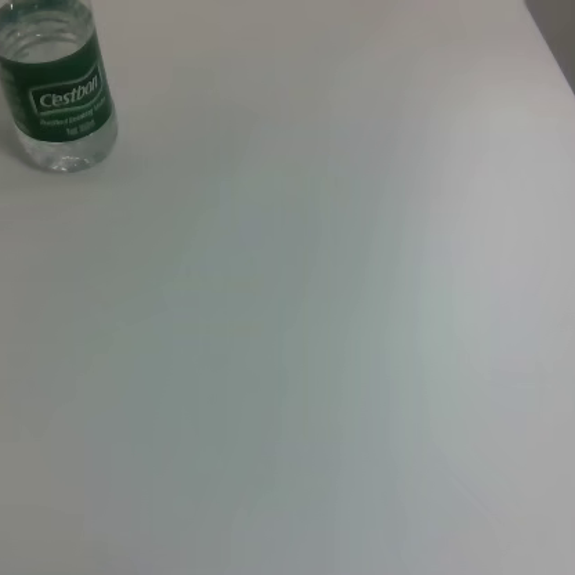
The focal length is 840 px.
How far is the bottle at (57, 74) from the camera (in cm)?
44.0
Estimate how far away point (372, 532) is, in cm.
35.9
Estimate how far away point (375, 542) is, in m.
0.357
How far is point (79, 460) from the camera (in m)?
0.371
